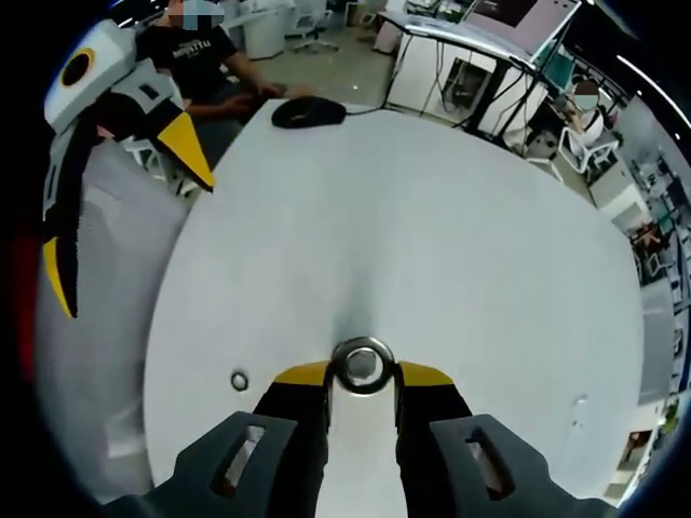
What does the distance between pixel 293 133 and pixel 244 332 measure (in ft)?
0.870

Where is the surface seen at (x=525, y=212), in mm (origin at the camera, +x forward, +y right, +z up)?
(271, 257, 78)

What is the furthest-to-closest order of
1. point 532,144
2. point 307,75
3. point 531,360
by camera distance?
point 307,75 → point 532,144 → point 531,360

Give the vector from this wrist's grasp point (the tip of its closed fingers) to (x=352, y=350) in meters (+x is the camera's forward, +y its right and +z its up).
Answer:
(0.002, -0.006, 0.011)

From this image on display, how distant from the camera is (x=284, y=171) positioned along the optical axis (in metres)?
0.250

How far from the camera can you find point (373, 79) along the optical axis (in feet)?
5.957

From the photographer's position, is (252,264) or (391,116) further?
(391,116)

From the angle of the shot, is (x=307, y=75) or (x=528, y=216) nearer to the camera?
(x=528, y=216)

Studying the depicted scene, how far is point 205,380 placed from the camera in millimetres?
160

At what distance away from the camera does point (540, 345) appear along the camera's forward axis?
200 mm

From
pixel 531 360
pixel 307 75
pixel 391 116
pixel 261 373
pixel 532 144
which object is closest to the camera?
pixel 261 373

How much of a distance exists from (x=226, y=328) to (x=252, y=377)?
0.051 meters

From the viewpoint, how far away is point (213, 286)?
0.194 m

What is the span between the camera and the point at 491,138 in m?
1.401

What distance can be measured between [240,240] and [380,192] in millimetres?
161

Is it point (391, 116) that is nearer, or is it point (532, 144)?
point (391, 116)

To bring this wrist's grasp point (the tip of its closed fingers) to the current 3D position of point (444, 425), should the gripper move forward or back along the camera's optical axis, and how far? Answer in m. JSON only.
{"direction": "back", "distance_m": 0.073}

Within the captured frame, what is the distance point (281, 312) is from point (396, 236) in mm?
134

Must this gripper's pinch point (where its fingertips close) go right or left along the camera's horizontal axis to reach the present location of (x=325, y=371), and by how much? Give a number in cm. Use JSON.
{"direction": "left", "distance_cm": 1.7}

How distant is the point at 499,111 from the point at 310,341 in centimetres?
195.9

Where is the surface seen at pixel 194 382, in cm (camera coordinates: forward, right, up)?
(15.7, -15.4, -11.4)

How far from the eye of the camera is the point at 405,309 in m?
0.204

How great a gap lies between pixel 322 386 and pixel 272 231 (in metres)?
0.178

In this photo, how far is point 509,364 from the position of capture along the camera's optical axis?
191 mm

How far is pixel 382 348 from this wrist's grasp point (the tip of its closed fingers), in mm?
17

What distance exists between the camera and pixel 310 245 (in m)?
0.218

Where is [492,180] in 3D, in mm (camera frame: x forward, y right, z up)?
(284, 206, 125)
